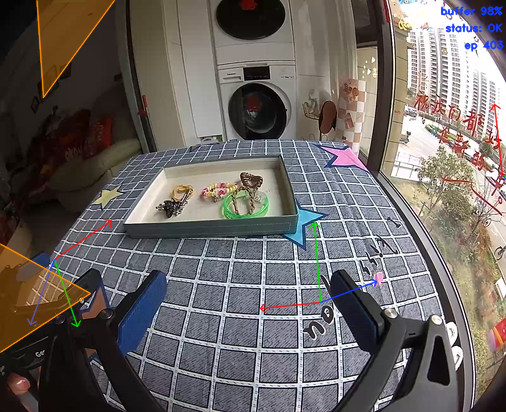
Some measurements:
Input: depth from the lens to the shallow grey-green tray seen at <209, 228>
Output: 28.4cm.
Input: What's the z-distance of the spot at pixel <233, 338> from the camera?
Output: 17.9cm.
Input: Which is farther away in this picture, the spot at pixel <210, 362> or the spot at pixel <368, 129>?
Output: The spot at pixel <368, 129>.
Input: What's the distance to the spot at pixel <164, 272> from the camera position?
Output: 25.2cm.
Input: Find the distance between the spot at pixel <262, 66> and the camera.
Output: 112.6cm.
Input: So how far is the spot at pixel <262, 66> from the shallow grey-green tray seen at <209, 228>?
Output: 141.5cm.
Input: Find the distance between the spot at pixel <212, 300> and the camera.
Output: 21.7cm.
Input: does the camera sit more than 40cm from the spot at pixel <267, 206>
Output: No.
